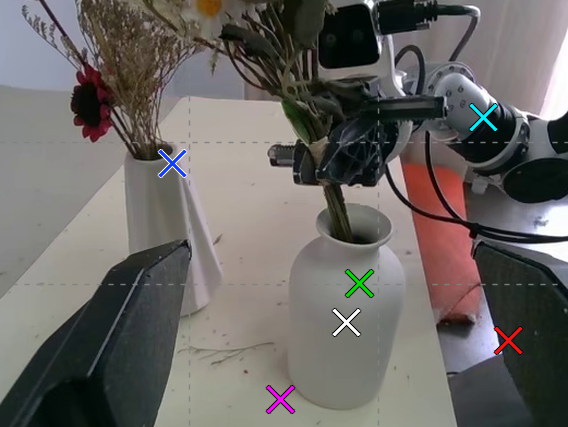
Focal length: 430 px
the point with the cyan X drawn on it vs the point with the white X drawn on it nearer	The point with the white X drawn on it
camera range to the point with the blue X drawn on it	31.6 centimeters
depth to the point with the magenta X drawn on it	30.7 centimeters
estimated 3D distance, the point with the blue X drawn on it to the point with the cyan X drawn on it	26.3 centimeters
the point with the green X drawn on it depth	24.9 centimeters
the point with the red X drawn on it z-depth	8.6 centimeters
